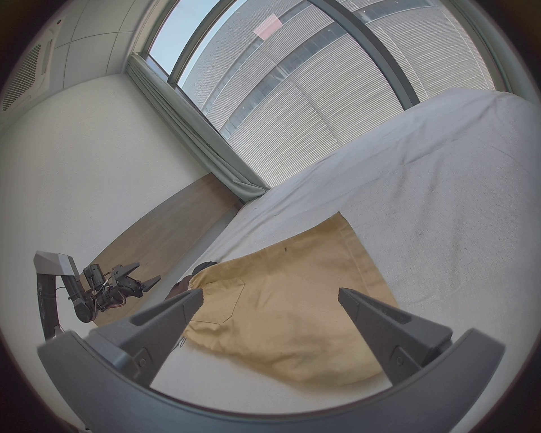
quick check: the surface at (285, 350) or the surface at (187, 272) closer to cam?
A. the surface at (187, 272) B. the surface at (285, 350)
B.
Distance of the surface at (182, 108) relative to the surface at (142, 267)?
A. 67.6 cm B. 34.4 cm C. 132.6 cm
C.
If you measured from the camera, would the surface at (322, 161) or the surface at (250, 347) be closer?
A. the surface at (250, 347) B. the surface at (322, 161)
A.
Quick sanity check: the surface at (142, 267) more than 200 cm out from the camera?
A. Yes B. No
B.
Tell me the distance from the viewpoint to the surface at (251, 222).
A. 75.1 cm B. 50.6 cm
A.
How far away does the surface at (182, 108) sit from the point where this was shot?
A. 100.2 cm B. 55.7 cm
A.
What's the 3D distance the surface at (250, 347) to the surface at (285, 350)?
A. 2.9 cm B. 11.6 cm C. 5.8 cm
C.
